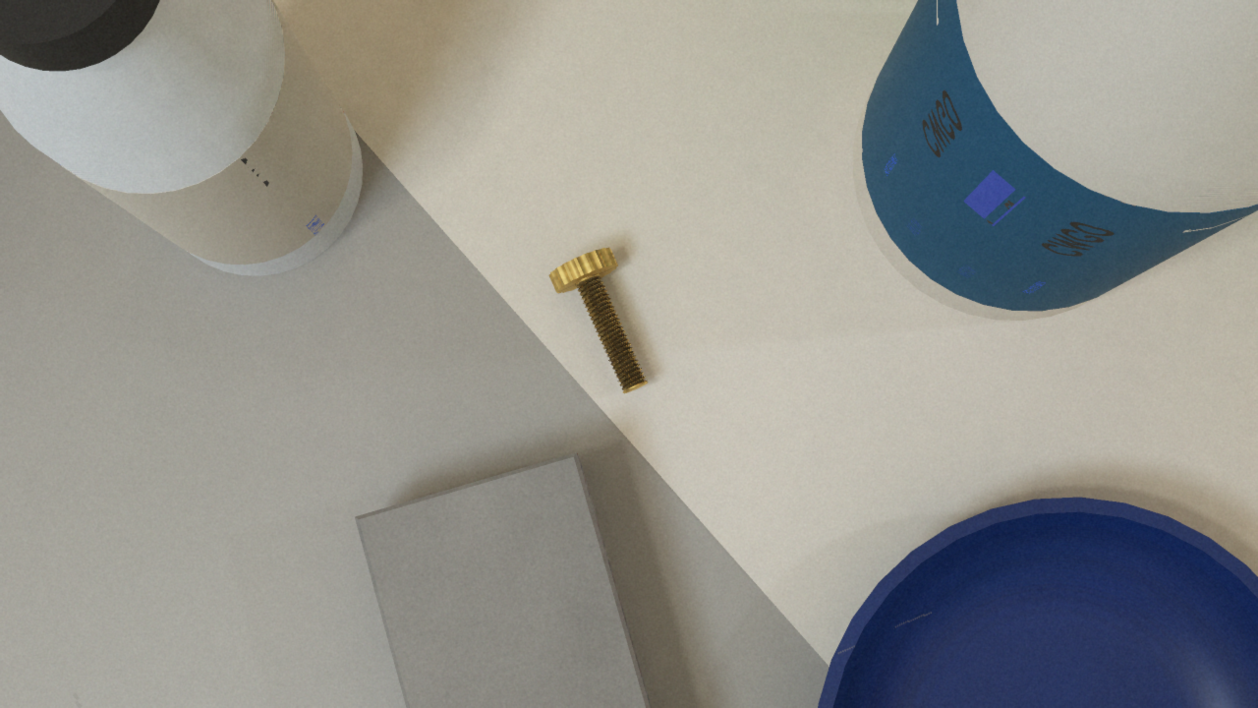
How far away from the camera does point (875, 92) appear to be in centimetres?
34.3

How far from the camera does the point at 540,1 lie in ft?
1.23

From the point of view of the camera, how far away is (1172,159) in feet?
0.75

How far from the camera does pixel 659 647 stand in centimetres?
35.8

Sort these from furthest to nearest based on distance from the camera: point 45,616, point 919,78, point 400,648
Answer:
point 45,616
point 400,648
point 919,78

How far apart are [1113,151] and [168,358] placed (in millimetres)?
215

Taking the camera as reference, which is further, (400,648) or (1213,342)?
(1213,342)

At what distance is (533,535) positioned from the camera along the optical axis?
1.093 feet

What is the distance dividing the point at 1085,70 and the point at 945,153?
62 millimetres

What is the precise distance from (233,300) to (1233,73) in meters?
0.22

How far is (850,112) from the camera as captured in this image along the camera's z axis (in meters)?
0.37

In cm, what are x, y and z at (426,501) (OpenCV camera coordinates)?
(-4.0, 2.9, 33.4)

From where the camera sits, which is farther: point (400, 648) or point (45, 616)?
point (45, 616)

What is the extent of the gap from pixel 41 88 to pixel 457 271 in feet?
0.43

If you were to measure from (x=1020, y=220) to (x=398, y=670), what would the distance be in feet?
0.48

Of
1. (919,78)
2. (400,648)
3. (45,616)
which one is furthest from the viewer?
(45,616)

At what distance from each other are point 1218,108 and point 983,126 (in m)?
0.05

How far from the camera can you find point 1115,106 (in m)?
0.23

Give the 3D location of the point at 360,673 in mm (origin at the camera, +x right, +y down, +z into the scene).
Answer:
(-57, 67, 358)

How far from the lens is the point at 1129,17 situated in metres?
0.22

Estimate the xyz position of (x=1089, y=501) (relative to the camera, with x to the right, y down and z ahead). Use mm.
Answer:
(93, 30, 341)

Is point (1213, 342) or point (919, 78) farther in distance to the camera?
point (1213, 342)

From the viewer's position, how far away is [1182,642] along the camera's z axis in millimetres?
352
